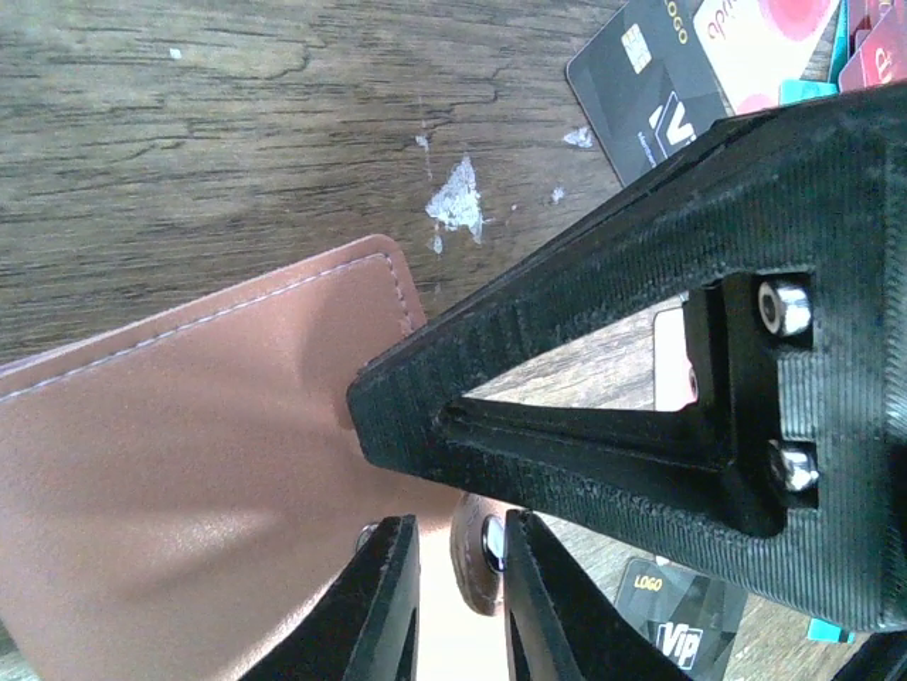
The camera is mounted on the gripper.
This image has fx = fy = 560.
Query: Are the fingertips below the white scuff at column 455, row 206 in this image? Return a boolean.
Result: True.
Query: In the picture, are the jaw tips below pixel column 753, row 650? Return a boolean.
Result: False.
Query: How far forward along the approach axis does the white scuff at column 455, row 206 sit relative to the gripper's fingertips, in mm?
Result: Estimated 55 mm.
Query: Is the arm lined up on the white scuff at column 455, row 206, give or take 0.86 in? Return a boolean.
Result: false
